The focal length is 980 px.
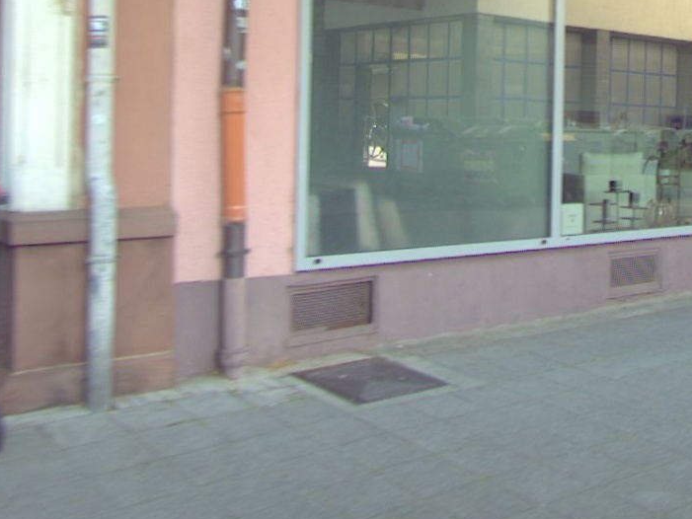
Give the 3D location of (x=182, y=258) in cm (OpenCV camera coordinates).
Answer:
(-80, -2, 495)

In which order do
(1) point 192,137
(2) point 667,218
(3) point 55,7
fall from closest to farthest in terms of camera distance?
1. (3) point 55,7
2. (1) point 192,137
3. (2) point 667,218

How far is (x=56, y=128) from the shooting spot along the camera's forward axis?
14.8 feet

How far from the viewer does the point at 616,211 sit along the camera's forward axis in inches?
301

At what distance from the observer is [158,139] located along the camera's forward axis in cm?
482

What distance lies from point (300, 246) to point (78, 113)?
1.36m

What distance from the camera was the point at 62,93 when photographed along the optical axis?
177 inches

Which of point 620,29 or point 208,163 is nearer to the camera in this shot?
point 208,163

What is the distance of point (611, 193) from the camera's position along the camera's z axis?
301 inches

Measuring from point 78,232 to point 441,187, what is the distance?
2.30 meters

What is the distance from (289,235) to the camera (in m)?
5.30

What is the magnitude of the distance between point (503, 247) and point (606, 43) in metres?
6.59

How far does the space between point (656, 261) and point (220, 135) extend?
3.72 m

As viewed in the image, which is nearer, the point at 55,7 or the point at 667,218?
the point at 55,7

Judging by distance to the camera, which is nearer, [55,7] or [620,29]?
[55,7]

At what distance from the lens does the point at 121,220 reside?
15.2 ft

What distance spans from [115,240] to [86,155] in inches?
15.7

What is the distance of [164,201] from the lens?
4846 millimetres

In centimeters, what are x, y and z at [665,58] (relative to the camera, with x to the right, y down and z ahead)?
(396, -236, 1164)

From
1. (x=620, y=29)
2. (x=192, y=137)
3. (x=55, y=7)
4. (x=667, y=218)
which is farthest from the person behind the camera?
(x=620, y=29)

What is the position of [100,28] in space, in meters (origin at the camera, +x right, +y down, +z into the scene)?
(-1.10, -1.01, 4.44)

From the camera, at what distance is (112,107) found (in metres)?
4.65

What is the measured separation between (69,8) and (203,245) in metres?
1.29
